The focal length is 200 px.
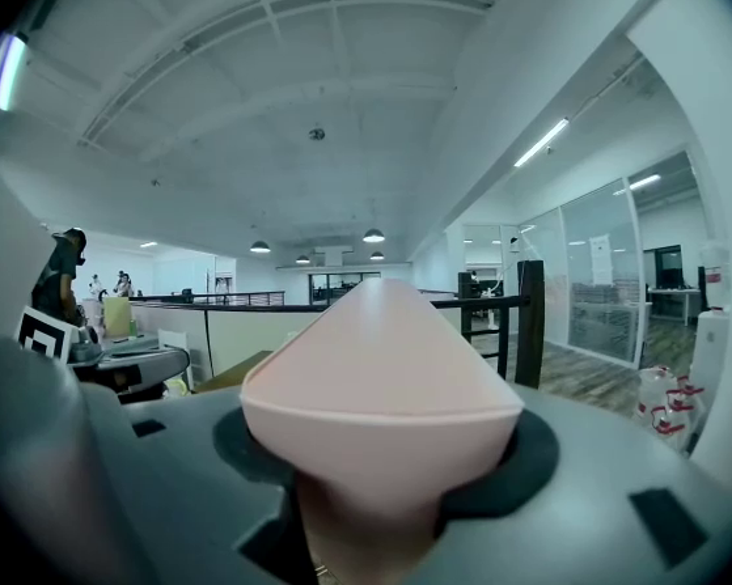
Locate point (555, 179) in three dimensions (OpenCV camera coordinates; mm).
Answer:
(2992, -1761, 2019)

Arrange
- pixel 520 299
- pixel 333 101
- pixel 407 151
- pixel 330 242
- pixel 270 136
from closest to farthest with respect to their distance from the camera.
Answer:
pixel 520 299 < pixel 333 101 < pixel 270 136 < pixel 407 151 < pixel 330 242

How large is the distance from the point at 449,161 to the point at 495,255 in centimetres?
257.3

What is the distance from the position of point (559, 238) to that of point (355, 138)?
12.606 ft

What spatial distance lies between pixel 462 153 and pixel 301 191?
3.90 m

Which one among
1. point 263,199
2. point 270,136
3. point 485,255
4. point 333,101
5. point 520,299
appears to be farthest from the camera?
point 263,199

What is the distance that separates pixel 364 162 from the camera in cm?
342.2

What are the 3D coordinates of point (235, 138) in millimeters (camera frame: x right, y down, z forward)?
(-2200, -2441, 2384)

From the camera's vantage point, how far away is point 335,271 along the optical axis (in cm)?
672.5

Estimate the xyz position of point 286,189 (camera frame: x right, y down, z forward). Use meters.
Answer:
(-1.972, -2.457, 4.280)

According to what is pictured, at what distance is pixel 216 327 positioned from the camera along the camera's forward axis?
1290mm

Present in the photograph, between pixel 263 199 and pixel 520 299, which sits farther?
pixel 263 199

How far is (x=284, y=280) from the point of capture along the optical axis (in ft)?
22.64

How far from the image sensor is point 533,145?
0.91 meters

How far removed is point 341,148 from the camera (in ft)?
9.78

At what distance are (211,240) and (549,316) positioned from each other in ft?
26.95

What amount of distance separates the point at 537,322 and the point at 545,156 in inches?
122.32

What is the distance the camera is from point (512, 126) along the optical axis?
893 millimetres

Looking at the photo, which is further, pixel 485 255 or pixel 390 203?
pixel 390 203

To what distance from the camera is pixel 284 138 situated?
2600 millimetres

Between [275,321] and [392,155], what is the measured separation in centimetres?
350.4

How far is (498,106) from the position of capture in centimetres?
96.9

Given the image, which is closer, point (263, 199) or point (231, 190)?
point (231, 190)
